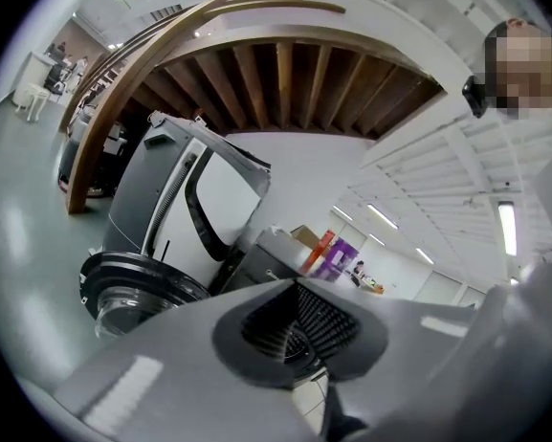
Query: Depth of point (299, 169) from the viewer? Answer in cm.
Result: 175.9cm
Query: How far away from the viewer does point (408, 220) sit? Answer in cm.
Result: 288.2cm
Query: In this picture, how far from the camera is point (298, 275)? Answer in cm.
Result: 42.8cm
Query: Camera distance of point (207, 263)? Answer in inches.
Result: 25.3in
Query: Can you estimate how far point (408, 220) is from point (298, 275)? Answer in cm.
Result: 415.9cm
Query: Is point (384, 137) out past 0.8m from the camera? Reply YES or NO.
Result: YES
